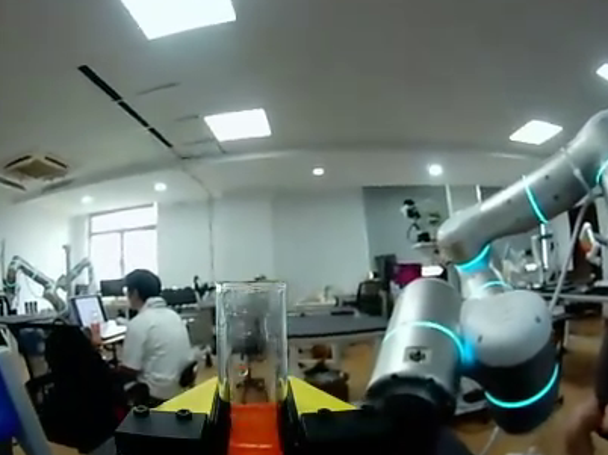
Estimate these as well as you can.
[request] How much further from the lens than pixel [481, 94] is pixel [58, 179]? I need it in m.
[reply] ~0.86 metres
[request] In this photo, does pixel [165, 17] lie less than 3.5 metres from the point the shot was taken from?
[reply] yes
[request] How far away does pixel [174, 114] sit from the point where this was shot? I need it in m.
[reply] ~2.72 metres
